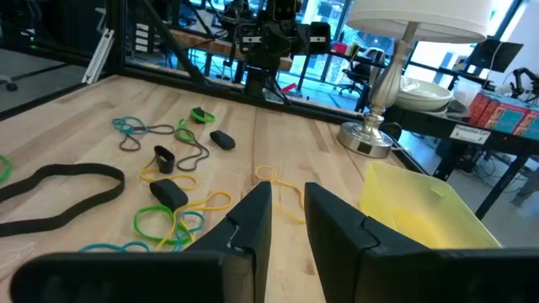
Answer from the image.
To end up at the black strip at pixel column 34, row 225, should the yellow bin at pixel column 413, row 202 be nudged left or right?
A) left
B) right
A
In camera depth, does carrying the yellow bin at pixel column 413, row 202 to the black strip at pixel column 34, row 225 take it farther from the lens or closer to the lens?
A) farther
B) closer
B
